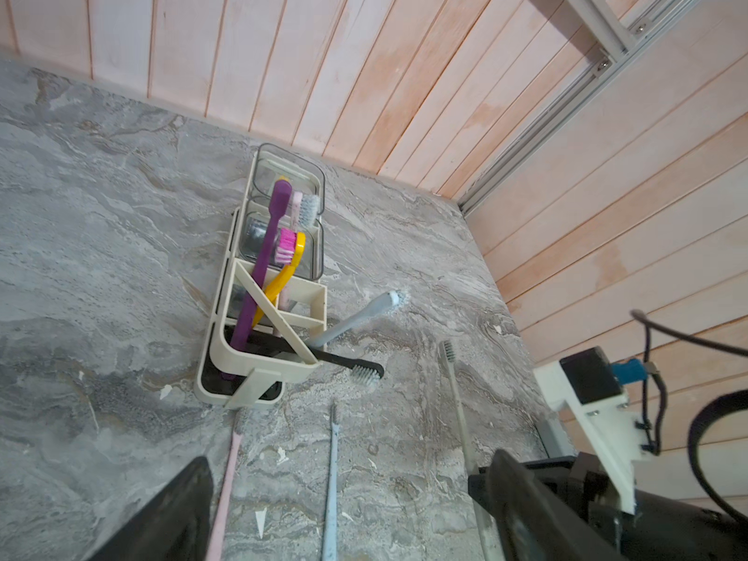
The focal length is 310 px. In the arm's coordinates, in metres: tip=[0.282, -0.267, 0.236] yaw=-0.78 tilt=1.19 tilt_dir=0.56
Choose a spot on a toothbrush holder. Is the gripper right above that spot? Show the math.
Toothbrush holder: at (264, 383)
Where the gripper would land: (211, 516)
Offset right in the image ~ 0.005 m
Offset up in the image ~ 0.074 m
Image right, in the arm's axes = (cos(yaw), sin(yaw)) = (cos(-0.78), sin(-0.78)) = (0.711, -0.703)
Image up, in the arm's axes = (-sin(yaw), cos(yaw)) = (0.703, 0.711)
Move = offset right * image right + offset up * image up = 0.005 * (0.711, -0.703) + 0.074 * (0.703, 0.711) = (0.056, 0.049) m
New position = tip + move = (0.282, -0.267) + (0.056, 0.049) = (0.338, -0.218) m
Distance to move = sqrt(0.056**2 + 0.049**2) = 0.074 m
Lined up (within 0.02 m)? 0.074 >= 0.02, so no
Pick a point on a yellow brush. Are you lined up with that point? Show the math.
Yellow brush: at (278, 286)
Where the gripper would land: (211, 516)
Offset right in the image ~ -0.009 m (measured parallel to the ground, though from here the point appears right of the landing spot)
Offset up in the image ~ 0.119 m
Image right, in the arm's axes = (cos(yaw), sin(yaw)) = (cos(-0.78), sin(-0.78)) = (0.711, -0.703)
Image up, in the arm's axes = (-sin(yaw), cos(yaw)) = (0.703, 0.711)
Move = offset right * image right + offset up * image up = -0.009 * (0.711, -0.703) + 0.119 * (0.703, 0.711) = (0.077, 0.091) m
New position = tip + move = (0.282, -0.267) + (0.077, 0.091) = (0.359, -0.176) m
Distance to move = sqrt(0.077**2 + 0.091**2) = 0.119 m
Lined up (within 0.02 m)? 0.119 >= 0.02, so no
